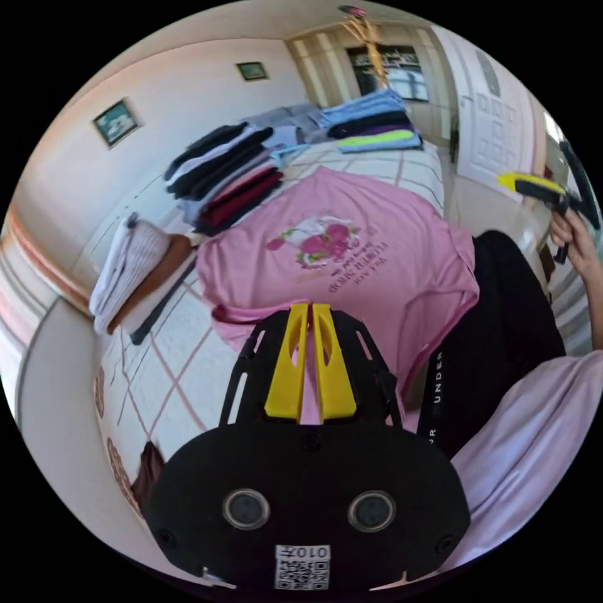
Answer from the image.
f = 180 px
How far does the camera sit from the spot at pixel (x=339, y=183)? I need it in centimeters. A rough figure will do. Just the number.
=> 47
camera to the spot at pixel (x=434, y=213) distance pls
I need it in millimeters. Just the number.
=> 313
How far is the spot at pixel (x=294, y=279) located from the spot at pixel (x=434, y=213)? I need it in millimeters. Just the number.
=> 368
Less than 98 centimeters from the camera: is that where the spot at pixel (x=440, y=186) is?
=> Yes.
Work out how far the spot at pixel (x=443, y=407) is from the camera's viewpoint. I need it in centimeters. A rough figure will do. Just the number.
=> 20
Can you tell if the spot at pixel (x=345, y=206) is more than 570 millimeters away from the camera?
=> No.
